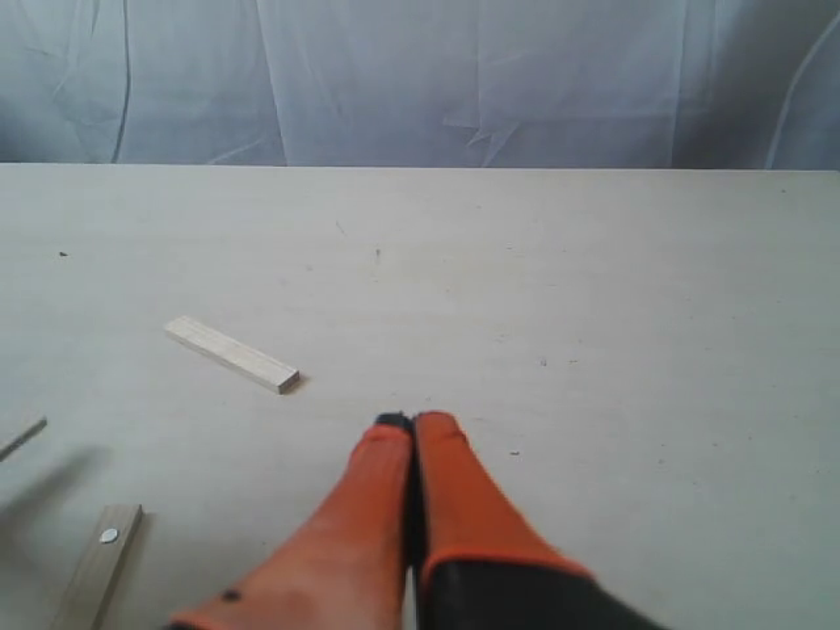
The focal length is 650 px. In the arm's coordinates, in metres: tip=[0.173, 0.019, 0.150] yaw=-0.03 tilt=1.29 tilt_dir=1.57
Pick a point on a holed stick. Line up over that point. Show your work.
Holed stick: pixel (99, 557)
Spot straight below the gripper: below the picture
Offset right in the picture ~ -0.155 m
Offset up in the picture ~ 0.092 m
Picture right, in the arm's axes = (cos(yaw), sin(yaw)) = (cos(-0.03), sin(-0.03)) = (1.000, -0.030)
Picture up, in the arm's axes = (-sin(yaw), cos(yaw)) = (0.030, 1.000)
Move = offset right * picture right + offset up * picture up = -0.155 * (1.000, -0.030) + 0.092 * (0.030, 1.000) = (-0.152, 0.097) m
New position = tip + move = (0.173, 0.019) + (-0.152, 0.097) = (0.021, 0.116) m
Length of the move = sqrt((-0.152)**2 + 0.097**2) = 0.180 m
Lined up already (within 0.02 m)? 0.180 >= 0.02, so no
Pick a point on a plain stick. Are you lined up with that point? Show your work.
Plain stick: pixel (232, 352)
Spot straight below the gripper: below the picture
Offset right in the picture ~ -0.125 m
Offset up in the picture ~ 0.231 m
Picture right, in the arm's axes = (cos(yaw), sin(yaw)) = (cos(-0.03), sin(-0.03)) = (1.000, -0.030)
Picture up, in the arm's axes = (-sin(yaw), cos(yaw)) = (0.030, 1.000)
Move = offset right * picture right + offset up * picture up = -0.125 * (1.000, -0.030) + 0.231 * (0.030, 1.000) = (-0.118, 0.235) m
New position = tip + move = (0.173, 0.019) + (-0.118, 0.235) = (0.055, 0.254) m
Length of the move = sqrt((-0.118)**2 + 0.235**2) = 0.263 m
Lined up (within 0.02 m)? 0.263 >= 0.02, so no
